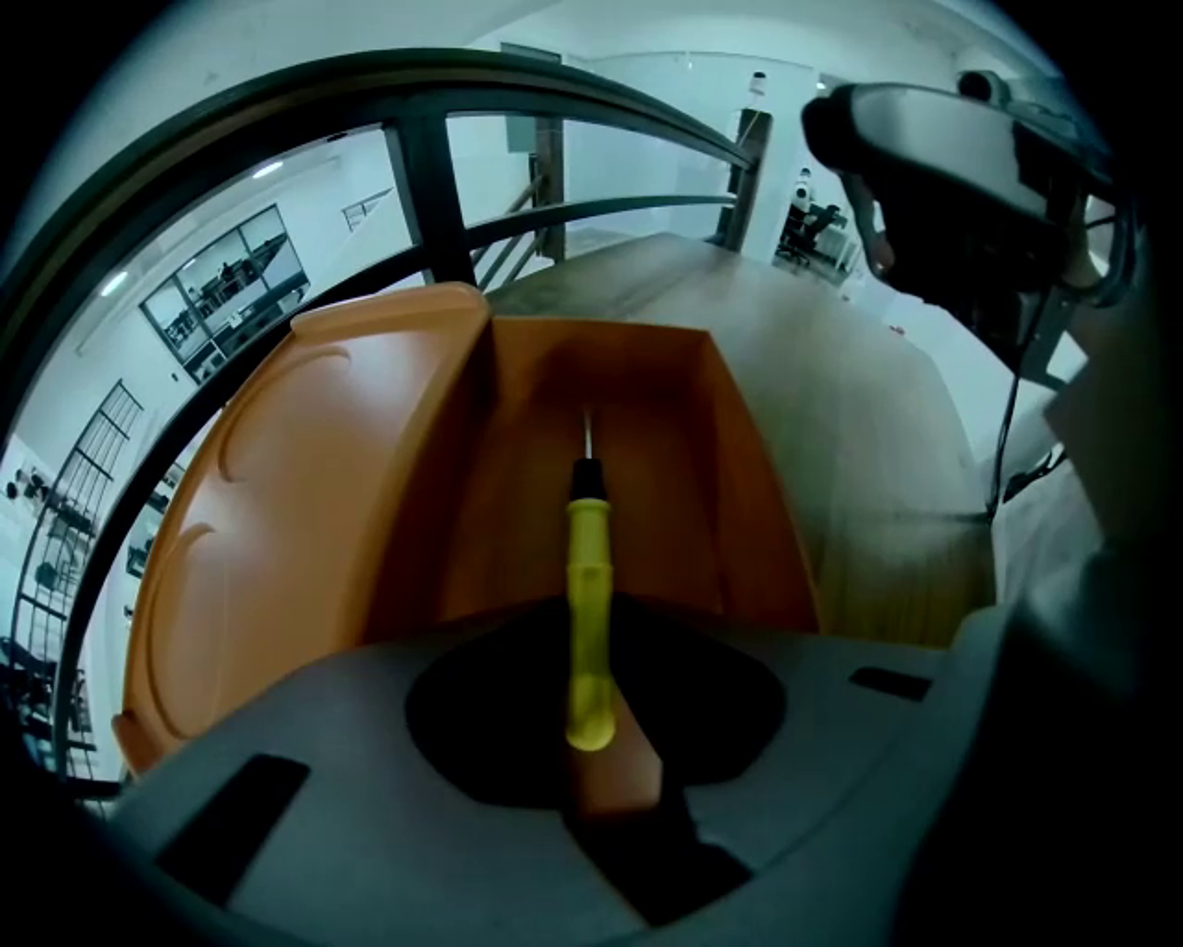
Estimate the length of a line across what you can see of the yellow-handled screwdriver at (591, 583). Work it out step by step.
Physical size ≈ 1.8 cm
Edge pixels: (566, 583), (612, 583)
Size in pixels = 612 − 566 = 46 px
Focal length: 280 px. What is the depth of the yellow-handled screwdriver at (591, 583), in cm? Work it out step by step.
Distance = focal length × physical size / size in pixels = 280 × 1.8 / 46 = 11.0 cm
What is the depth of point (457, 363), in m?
0.097
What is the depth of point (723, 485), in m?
0.118
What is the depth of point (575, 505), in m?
0.113
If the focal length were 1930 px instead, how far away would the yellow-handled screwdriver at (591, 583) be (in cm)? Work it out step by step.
Distance = focal length × physical size / size in pixels = 1930 × 1.8 / 46 = 75.5 cm
